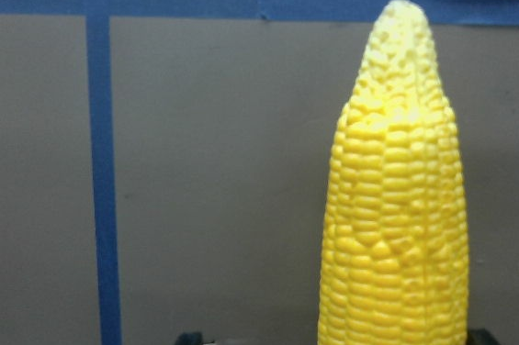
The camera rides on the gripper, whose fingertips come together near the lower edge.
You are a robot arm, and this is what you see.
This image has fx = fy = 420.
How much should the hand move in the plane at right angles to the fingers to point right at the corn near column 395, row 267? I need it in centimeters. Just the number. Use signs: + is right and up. [+1.6, +3.9]
